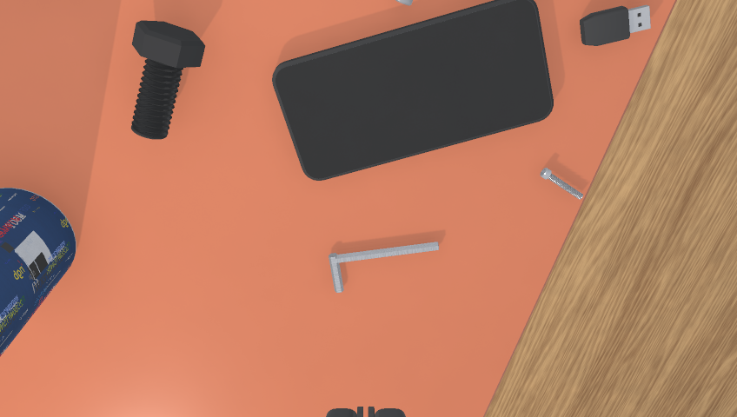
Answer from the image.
**Find the depth of the hex key near x=372, y=254. Answer in meters.**
0.409 meters.

**What's the distance between the USB stick near x=614, y=24 and the bolt near x=162, y=73? Answer in meters.**
0.238 meters.

**Depth of the phone near x=416, y=88 from the viewer? Answer in meters.**
0.363 meters.

**Please compare point x=624, y=376 and the USB stick near x=614, y=24 and say which is nearer to the camera.**
The USB stick near x=614, y=24.

**How far off is the bolt near x=162, y=73 from whoever took this picture? Answer in meters.**
0.341 meters.

**Is it the case that point x=611, y=145 is closer to the camera than point x=561, y=195? Reply YES or NO.**
NO.

**Depth reading at point x=231, y=248? Answer in meters.**
0.411 meters.

**depth of point x=460, y=247 relative to point x=19, y=286, how much more
Answer in meters.**
0.079 meters.

